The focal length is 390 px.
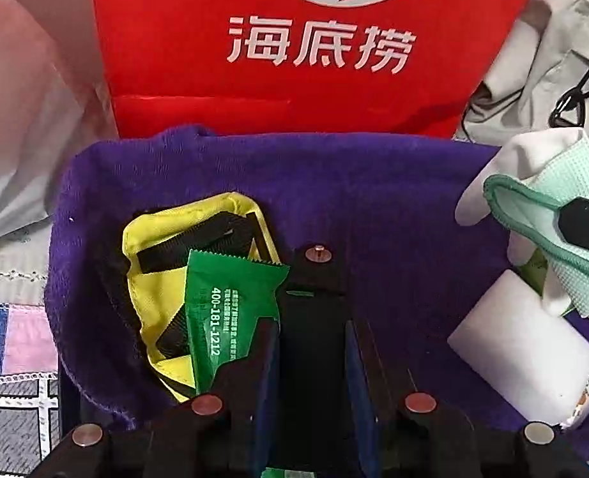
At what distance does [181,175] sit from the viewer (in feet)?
0.655

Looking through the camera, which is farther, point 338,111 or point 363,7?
point 338,111

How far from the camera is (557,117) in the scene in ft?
0.786

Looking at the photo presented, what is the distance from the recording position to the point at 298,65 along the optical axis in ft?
0.616

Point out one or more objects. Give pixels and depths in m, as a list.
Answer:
- yellow pouch [164, 234]: 0.176 m
- white tissue pack [522, 349]: 0.165 m
- green packet [225, 304]: 0.150 m

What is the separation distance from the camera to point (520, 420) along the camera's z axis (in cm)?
17.8

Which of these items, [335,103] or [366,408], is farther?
[335,103]

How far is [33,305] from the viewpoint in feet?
0.563

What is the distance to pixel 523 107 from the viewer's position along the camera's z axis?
251 millimetres

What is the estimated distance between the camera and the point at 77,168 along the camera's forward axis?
175mm

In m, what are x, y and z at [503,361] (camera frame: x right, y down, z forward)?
(0.103, 0.062, 0.169)

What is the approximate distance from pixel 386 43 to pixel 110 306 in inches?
7.23

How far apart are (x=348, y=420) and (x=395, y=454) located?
0.044 metres

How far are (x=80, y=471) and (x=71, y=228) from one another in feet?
0.417

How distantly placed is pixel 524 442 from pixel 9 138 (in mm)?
223

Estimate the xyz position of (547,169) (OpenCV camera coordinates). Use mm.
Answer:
(101, -27, 131)

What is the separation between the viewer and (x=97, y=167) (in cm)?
17.9
